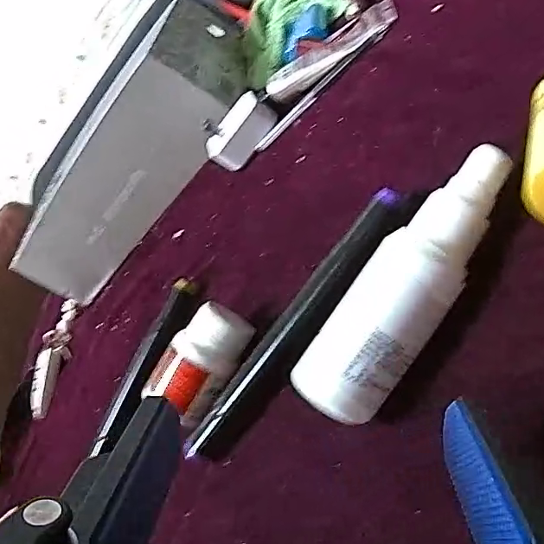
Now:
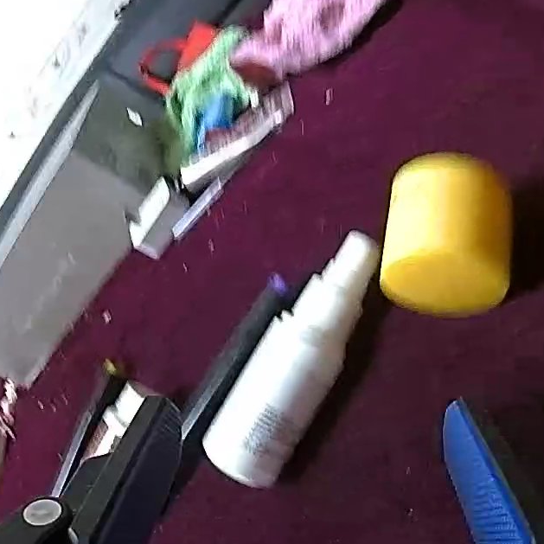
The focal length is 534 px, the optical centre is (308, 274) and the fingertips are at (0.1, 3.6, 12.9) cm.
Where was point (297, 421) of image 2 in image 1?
[408, 349]
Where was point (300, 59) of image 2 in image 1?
out of view
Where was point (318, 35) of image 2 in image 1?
out of view
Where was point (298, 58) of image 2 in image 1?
out of view
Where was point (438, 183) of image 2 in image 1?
out of view
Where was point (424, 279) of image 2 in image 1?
out of view
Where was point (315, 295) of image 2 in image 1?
[436, 207]
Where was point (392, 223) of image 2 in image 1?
[539, 128]
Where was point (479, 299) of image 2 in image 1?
out of view
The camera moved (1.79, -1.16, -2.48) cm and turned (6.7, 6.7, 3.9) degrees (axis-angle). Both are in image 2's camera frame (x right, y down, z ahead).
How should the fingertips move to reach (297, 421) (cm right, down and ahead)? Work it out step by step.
In image 1: (408, 349)
Lens distortion: small
With the camera's turn undone = (408, 349) rotated by (-6.7, -6.7, -3.9) degrees = (353, 407)
Parallax in x = 353 - 297 = 56 px
Pixels from centre = 353 - 308 = 45 px
Depth = (focal length * move right - pixels from centre * move ahead) / parallax = (534 * 1.79 - 45 * (-2.48)) / 56 = (955.86 - (-111.6)) / 56 = 1067.46 / 56 = 19.1 cm
Right of the camera = (x - centre x) * depth / focal length = (297 - 308) * 19.1 / 534 = -0.4 cm
Down from the camera = (y - centre y) * depth / focal length = (421 - 274) * 19.1 / 534 = 5.3 cm
Offset = (right, down, depth) - fingertips = (-0.4, 5.3, 19.1) - (0.1, 3.6, 12.9) = (-0.5, 1.7, 6.2) cm
Between the fingers? no
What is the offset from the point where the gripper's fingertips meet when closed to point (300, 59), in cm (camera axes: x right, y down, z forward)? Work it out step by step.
In image 1: out of view, so can't triangulate
Estimated depth ≈ 32.5 cm
Right of the camera ≈ -0.5 cm
Down from the camera ≈ -13.9 cm
Offset = (right, down, depth) - fingertips = (-0.5, -13.9, 32.5) - (0.1, 3.6, 12.9) = (-0.6, -17.5, 19.6) cm
Between the fingers? no
